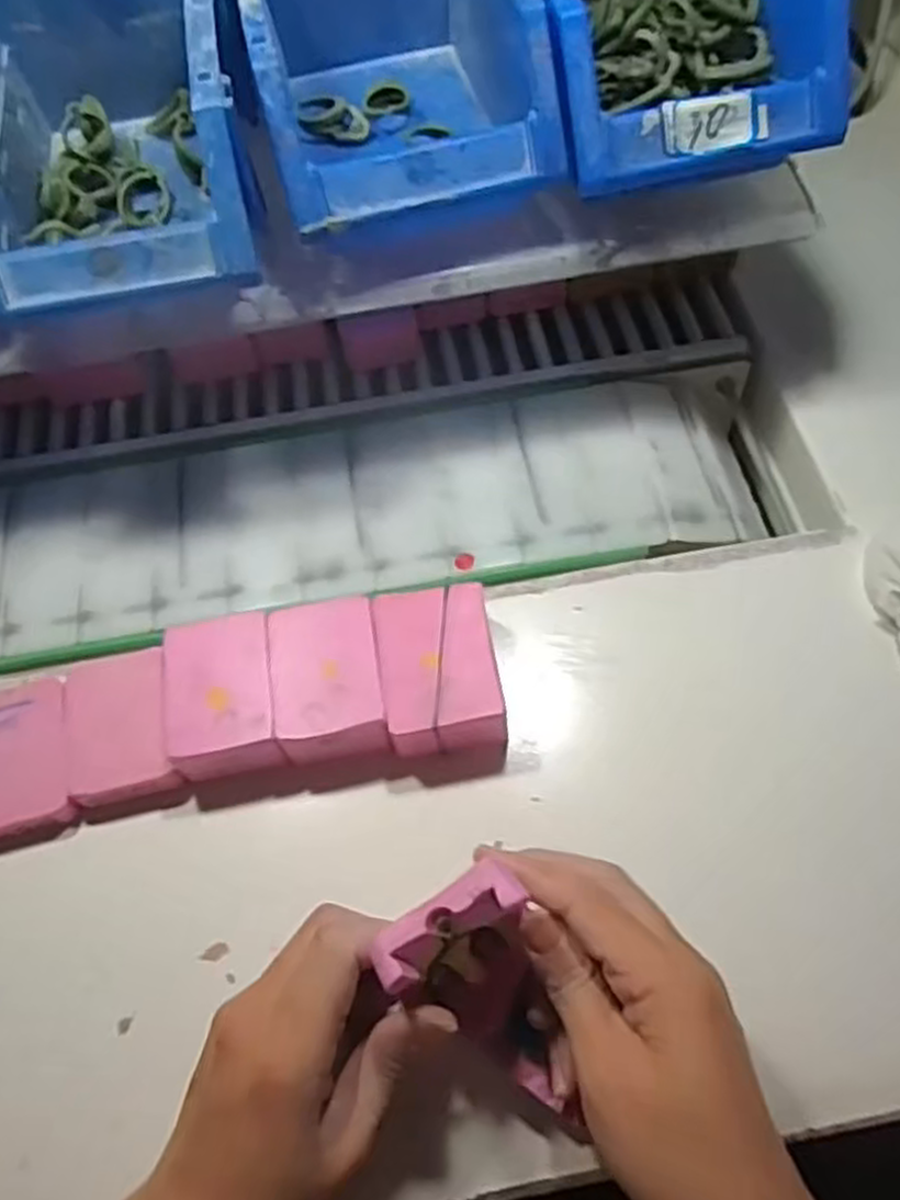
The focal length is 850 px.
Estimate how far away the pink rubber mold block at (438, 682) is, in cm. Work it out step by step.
Endpoints: (428, 588), (452, 756)
Physical span ~ 7.9 cm
Span in the image = sqrt((452 - 428)**2 + (756 - 588)**2) = 170 px
Depth = focal length * physical span / span in the image = 850 * 7.9 / 170 = 39.5 cm
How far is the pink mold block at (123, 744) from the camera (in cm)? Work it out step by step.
Endpoints: (105, 658), (130, 807)
Physical span ~ 7.2 cm
Span in the image = sqrt((130 - 105)**2 + (807 - 658)**2) = 151 px
Depth = focal length * physical span / span in the image = 850 * 7.2 / 151 = 40.5 cm
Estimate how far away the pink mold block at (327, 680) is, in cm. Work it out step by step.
Endpoints: (313, 603), (334, 760)
Physical span ~ 7.4 cm
Span in the image = sqrt((334 - 313)**2 + (760 - 603)**2) = 158 px
Depth = focal length * physical span / span in the image = 850 * 7.4 / 158 = 39.8 cm
